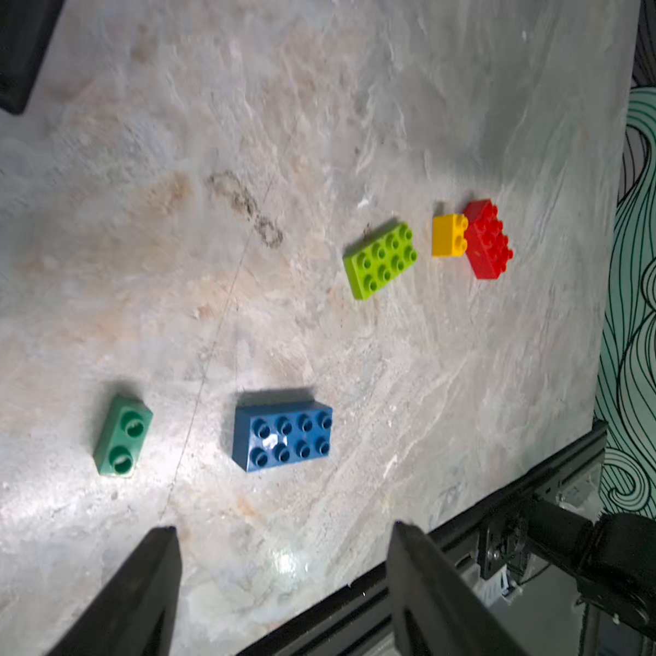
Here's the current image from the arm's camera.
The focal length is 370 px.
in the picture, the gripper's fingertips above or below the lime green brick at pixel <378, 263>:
Below.
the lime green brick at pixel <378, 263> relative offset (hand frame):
Right by 2.7 in; up by 0.4 in; forward by 7.7 in.
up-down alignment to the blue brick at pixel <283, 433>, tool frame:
Down by 2.4 in.
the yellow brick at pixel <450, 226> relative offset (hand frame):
Right by 5.4 in; up by 1.0 in; forward by 9.6 in.
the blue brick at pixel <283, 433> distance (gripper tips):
4.9 in.
